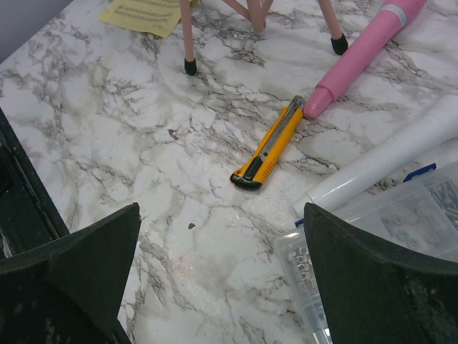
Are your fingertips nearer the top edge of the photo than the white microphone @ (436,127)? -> no
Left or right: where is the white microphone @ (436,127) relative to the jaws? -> right
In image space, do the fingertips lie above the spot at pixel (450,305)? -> yes
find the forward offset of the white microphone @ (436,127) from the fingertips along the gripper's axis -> 13.5cm
